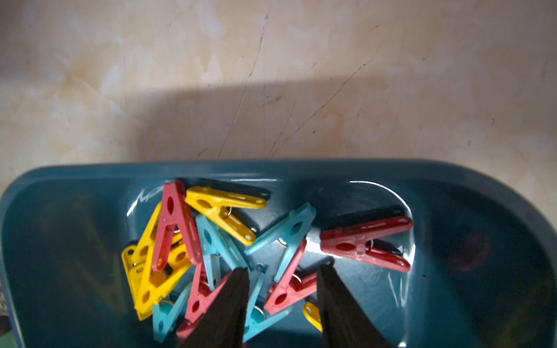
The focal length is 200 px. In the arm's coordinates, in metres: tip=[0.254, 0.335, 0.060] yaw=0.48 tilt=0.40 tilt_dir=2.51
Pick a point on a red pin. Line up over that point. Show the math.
Red pin: at (289, 289)
Going straight down, the gripper lands at: (290, 246)
Error right in the image ≈ 0.000 m
Error up in the image ≈ -0.029 m
Image right, in the arm's axes = (cos(yaw), sin(yaw)) = (cos(0.48), sin(0.48)) = (0.887, 0.462)
Image up, in the arm's axes = (-sin(yaw), cos(yaw)) = (-0.462, 0.887)
Move = error right * image right + error up * image up = 0.000 * (0.887, 0.462) + (-0.029) * (-0.462, 0.887) = (0.013, -0.026) m
New position = tip + move = (0.254, 0.335) + (0.013, -0.026) = (0.267, 0.309) m
Distance to move = sqrt(0.013^2 + (-0.026)^2) = 0.029 m
Already lined up (within 0.02 m)? 0.029 >= 0.02, so no
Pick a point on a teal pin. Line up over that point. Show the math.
Teal pin: at (260, 329)
Going straight down, the gripper lands at: (290, 246)
Error right in the image ≈ -0.022 m
Error up in the image ≈ -0.062 m
Image right, in the arm's axes = (cos(yaw), sin(yaw)) = (cos(0.48), sin(0.48)) = (0.887, 0.462)
Image up, in the arm's axes = (-sin(yaw), cos(yaw)) = (-0.462, 0.887)
Move = error right * image right + error up * image up = -0.022 * (0.887, 0.462) + (-0.062) * (-0.462, 0.887) = (0.009, -0.065) m
New position = tip + move = (0.254, 0.335) + (0.009, -0.065) = (0.263, 0.270) m
Distance to move = sqrt(0.009^2 + (-0.065)^2) = 0.066 m
Already lined up (within 0.02 m)? 0.066 >= 0.02, so no
